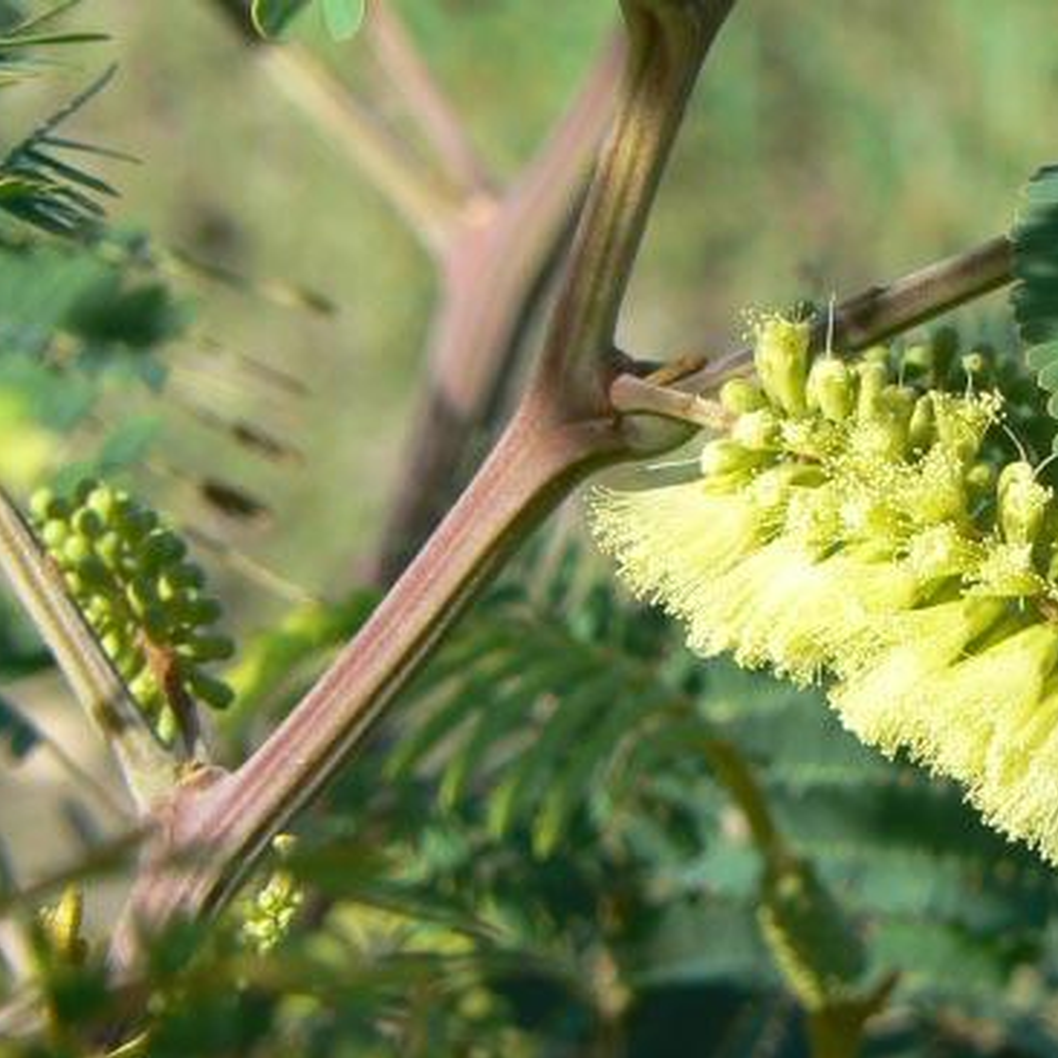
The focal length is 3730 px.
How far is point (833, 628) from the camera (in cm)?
32.1
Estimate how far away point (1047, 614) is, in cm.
31.6
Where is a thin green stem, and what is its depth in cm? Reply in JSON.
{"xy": [357, 677], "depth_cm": 33.0}
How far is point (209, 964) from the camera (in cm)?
25.1
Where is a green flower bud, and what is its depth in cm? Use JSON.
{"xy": [781, 362], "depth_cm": 32.3}
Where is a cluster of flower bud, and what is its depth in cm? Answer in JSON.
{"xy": [917, 582], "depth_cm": 31.8}
